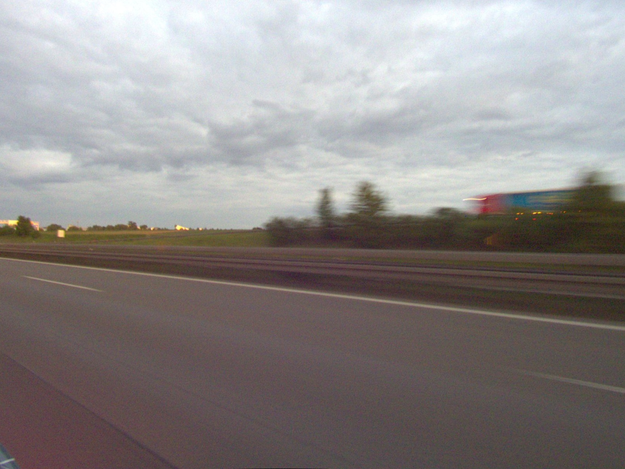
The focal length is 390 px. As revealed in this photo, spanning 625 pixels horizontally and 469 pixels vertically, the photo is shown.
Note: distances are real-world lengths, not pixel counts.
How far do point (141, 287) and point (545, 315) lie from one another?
10576 mm

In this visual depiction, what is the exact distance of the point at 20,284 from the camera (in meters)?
12.7

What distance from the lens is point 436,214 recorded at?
4033 centimetres

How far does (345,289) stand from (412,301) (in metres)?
2.12

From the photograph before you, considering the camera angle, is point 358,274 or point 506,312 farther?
point 358,274

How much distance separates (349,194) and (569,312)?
116ft

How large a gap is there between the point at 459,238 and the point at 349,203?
1170 cm

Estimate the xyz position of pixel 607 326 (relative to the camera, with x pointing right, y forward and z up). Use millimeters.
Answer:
(4966, 6984, -1508)

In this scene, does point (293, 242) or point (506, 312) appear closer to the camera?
point (506, 312)

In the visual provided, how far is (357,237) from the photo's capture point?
4313 centimetres

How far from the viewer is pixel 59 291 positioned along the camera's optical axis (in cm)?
1084

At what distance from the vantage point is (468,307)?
8.77 m

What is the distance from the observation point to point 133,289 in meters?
11.5

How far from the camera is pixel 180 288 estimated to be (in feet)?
38.8

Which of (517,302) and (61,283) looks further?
(61,283)

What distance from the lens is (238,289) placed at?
11.6m

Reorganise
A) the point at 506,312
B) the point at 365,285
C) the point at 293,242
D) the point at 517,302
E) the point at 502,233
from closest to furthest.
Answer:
1. the point at 506,312
2. the point at 517,302
3. the point at 365,285
4. the point at 502,233
5. the point at 293,242

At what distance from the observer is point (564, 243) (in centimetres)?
3078

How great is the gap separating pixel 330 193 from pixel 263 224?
33.2 ft

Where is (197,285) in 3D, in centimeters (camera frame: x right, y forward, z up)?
(-379, 1265, -164)

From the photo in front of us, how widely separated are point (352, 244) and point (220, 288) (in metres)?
31.2

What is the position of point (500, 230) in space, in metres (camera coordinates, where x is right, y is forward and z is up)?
(16.41, 35.39, 0.33)

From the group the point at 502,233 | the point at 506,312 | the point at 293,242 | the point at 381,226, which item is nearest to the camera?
the point at 506,312
